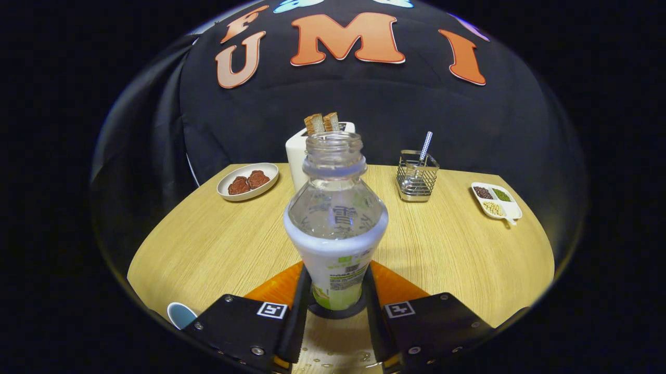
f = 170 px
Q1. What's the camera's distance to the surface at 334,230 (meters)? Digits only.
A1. 0.076

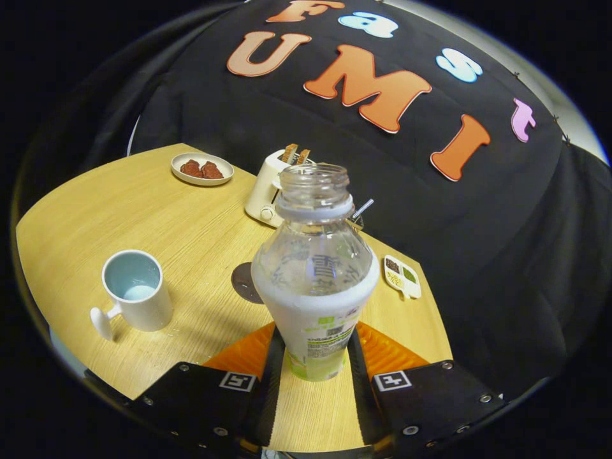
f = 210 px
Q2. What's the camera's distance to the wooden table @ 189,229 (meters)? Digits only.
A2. 0.387

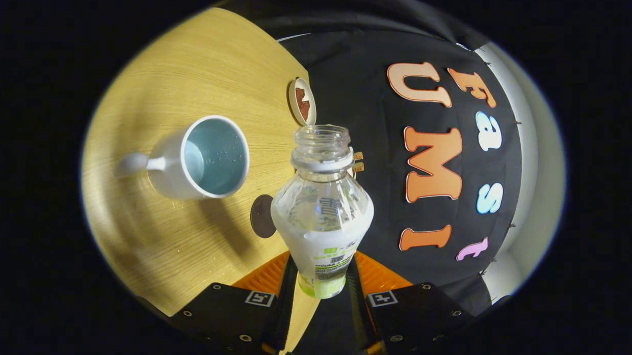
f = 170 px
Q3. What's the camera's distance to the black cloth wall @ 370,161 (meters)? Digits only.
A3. 0.674

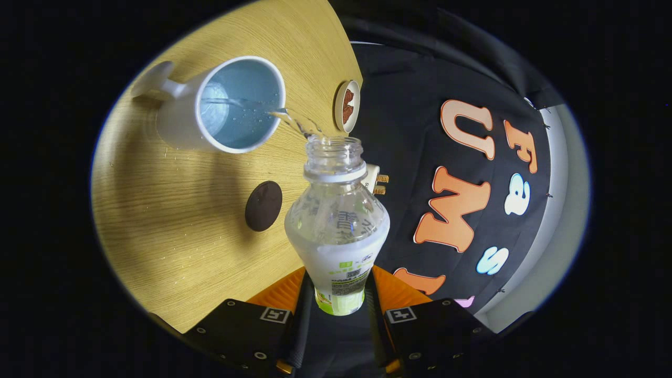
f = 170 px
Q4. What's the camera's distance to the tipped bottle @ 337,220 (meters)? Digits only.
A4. 0.080

